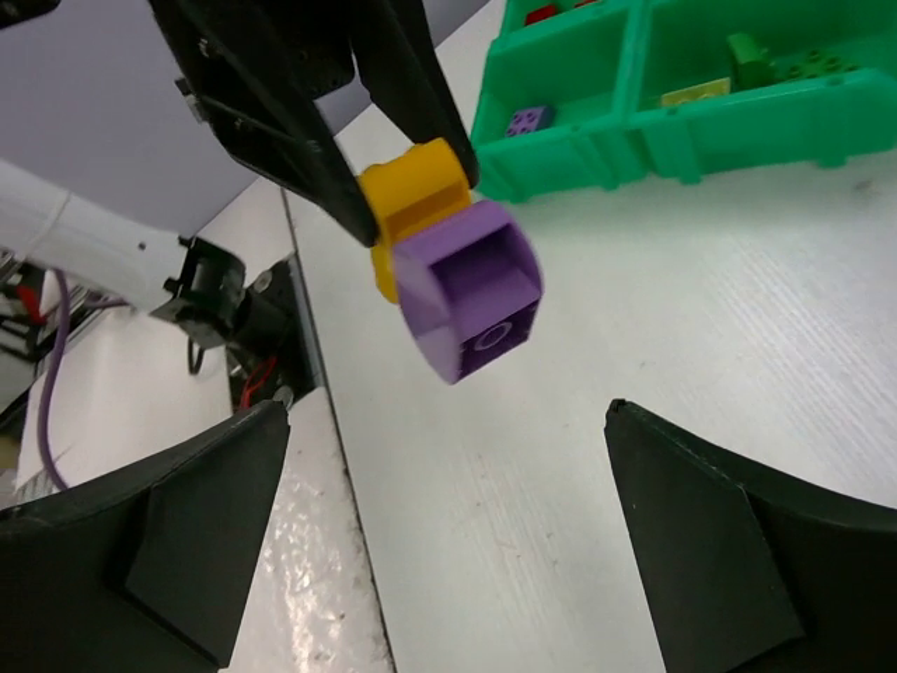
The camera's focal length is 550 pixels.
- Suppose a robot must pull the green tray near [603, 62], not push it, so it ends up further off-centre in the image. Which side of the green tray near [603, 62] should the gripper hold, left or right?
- right
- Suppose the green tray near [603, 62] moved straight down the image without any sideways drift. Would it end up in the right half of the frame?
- yes
